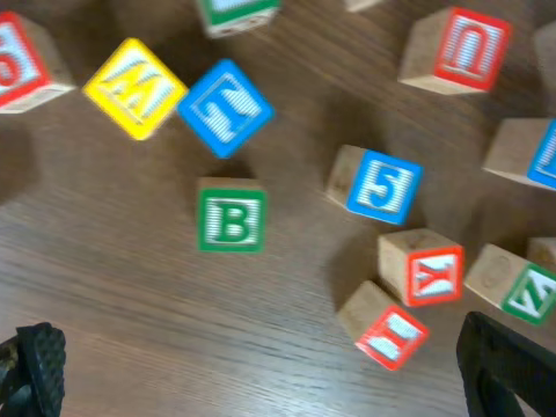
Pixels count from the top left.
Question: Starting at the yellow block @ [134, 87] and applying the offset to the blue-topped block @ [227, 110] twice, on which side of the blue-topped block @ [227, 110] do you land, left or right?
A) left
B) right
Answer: B) right

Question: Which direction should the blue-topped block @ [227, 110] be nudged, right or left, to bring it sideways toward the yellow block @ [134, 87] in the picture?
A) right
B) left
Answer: B) left

